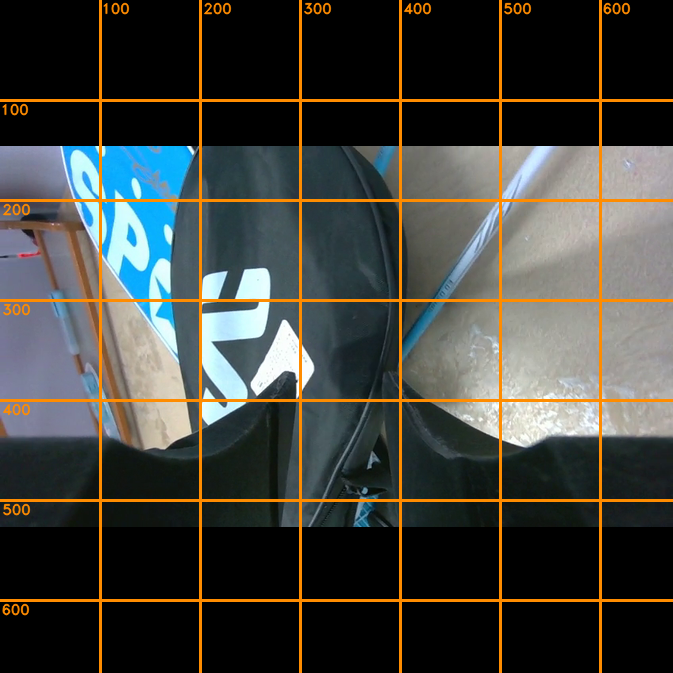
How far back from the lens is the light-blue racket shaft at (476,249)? 6.4 inches
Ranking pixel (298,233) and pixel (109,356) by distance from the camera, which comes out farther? Pixel (109,356)
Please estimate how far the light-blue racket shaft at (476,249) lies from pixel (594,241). 1.8 inches
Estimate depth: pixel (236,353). 8.6 inches
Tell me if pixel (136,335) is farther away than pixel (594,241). Yes
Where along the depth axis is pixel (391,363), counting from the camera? 6.2 inches
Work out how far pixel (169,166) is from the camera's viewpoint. 10.9 inches
